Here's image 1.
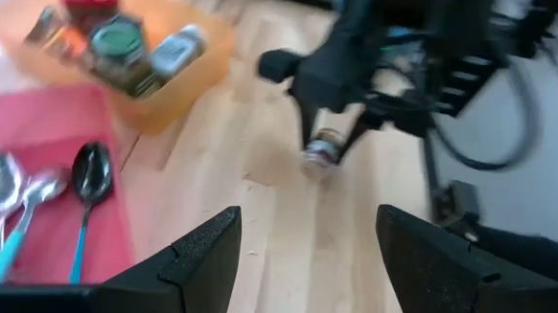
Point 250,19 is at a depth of 564 mm.
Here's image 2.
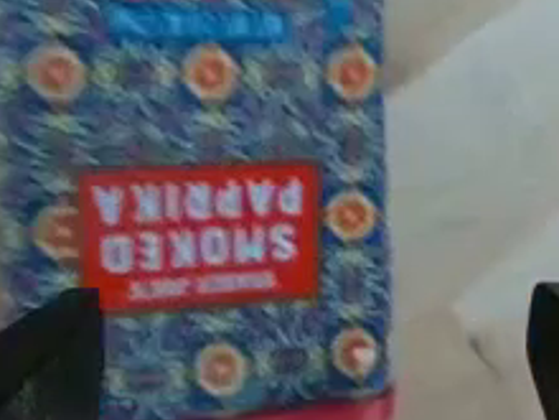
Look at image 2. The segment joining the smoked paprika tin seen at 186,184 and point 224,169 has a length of 7 mm.
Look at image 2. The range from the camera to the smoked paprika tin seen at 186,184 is 127 mm.
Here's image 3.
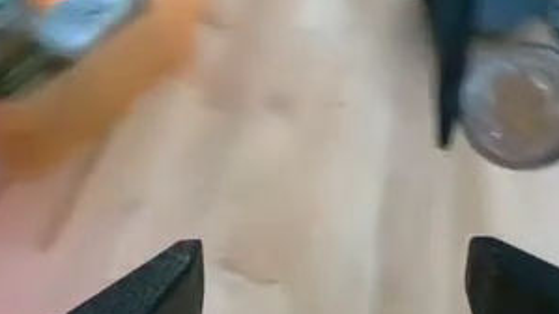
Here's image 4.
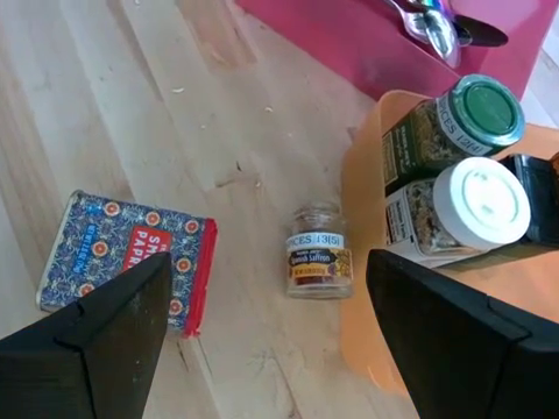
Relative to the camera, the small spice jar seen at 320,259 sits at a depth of 231 mm.
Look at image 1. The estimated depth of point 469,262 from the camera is 64 mm.
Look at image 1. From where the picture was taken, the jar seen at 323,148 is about 359 mm away.
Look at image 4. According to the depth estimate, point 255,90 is 308 mm from the camera.
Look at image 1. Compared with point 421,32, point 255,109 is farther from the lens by 204 mm.
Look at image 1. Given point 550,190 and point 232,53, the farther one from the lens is point 550,190.
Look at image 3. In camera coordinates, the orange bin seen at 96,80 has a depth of 366 mm.
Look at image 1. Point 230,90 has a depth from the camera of 449 mm.
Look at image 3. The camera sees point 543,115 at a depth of 181 mm.
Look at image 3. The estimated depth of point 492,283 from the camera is 95 mm.
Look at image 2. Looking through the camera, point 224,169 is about 129 mm away.
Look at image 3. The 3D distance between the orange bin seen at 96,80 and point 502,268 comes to 316 mm.
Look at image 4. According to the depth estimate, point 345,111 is 327 mm from the camera.
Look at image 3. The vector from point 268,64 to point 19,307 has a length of 248 mm.
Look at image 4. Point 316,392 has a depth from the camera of 244 mm.
